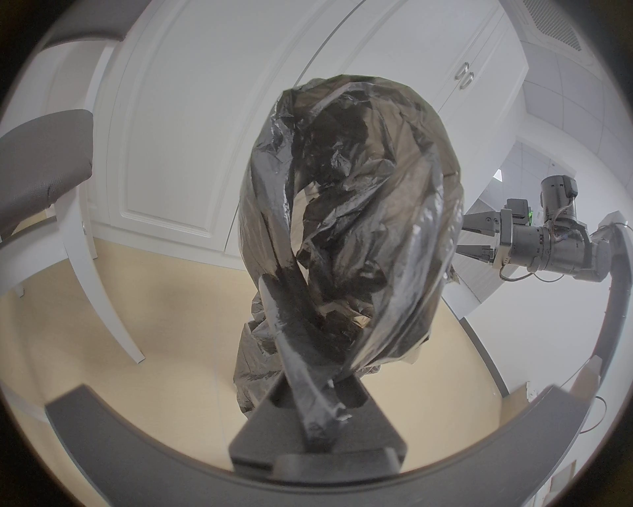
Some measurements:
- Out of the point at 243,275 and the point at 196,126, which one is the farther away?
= point at 243,275
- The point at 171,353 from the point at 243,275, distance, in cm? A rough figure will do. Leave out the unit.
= 36
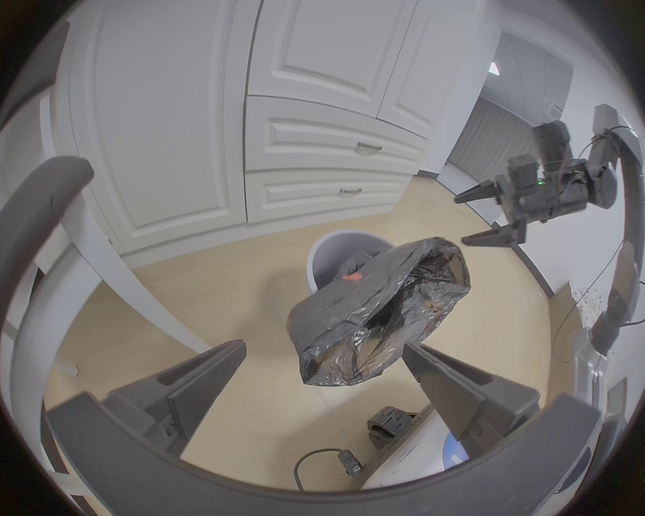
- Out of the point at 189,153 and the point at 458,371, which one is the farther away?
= point at 189,153
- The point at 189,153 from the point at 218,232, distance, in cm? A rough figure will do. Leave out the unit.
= 27
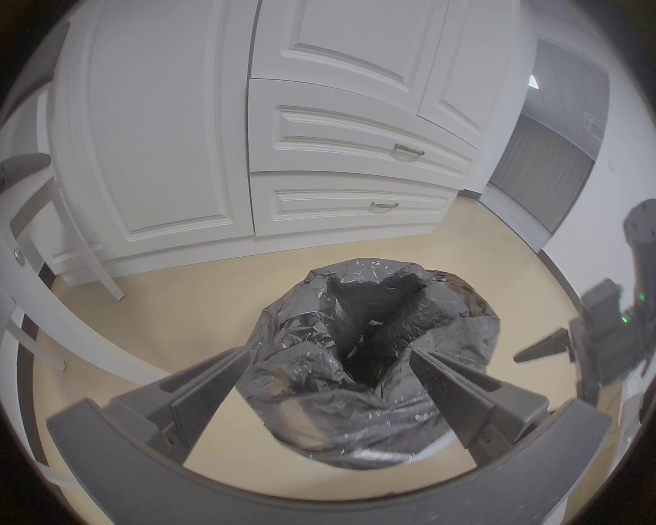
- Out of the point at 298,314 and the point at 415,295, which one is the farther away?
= point at 415,295
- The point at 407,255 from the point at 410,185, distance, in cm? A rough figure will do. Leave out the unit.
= 26
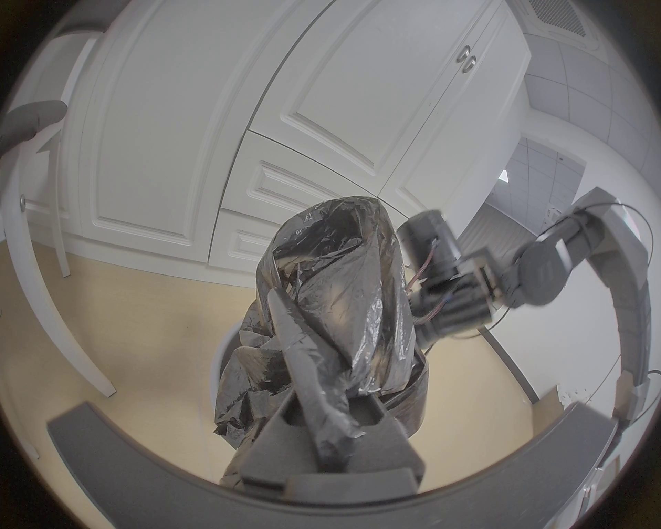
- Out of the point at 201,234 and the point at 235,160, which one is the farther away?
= point at 201,234
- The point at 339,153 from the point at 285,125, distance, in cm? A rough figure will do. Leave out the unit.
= 15
